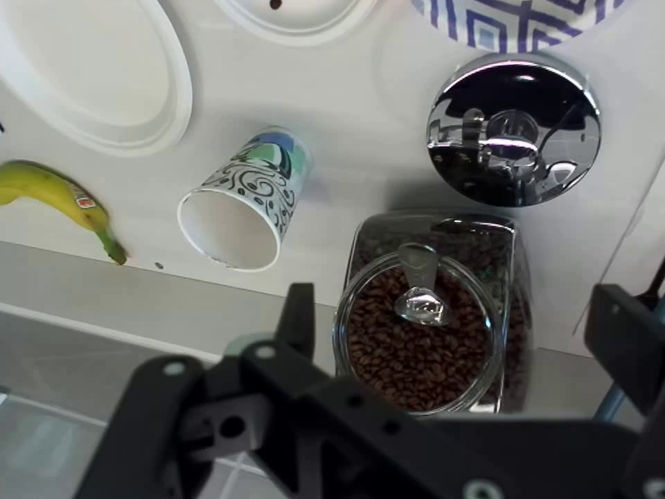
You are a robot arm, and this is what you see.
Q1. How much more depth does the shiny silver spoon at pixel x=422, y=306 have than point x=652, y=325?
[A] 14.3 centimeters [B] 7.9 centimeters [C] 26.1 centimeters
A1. C

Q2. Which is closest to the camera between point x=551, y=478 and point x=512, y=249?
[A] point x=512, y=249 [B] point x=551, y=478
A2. B

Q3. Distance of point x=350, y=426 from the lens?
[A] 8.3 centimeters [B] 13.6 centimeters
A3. A

